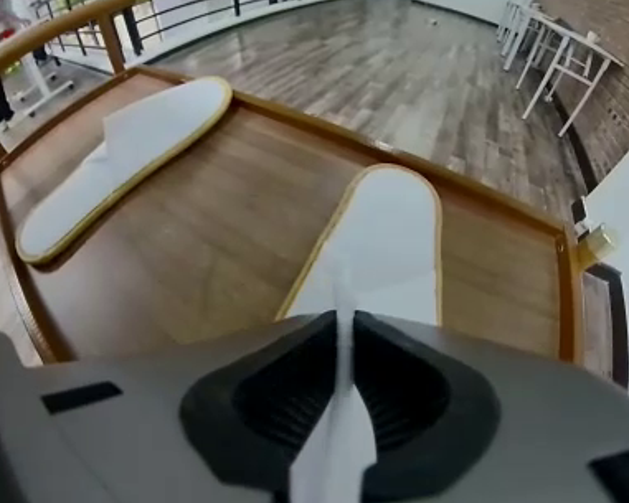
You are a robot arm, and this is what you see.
Depth to the spot at (228, 149), please. Measure in m. Just the number.
0.22
Let me know the depth of the spot at (175, 55). Measure in m. Just the number.
1.80
What depth would a depth sensor at the camera report for the spot at (540, 65)? Measure in m. Just the number.
1.80
Can you measure the spot at (540, 65) to the spot at (190, 20)? Measure in m. Just the number.
4.27
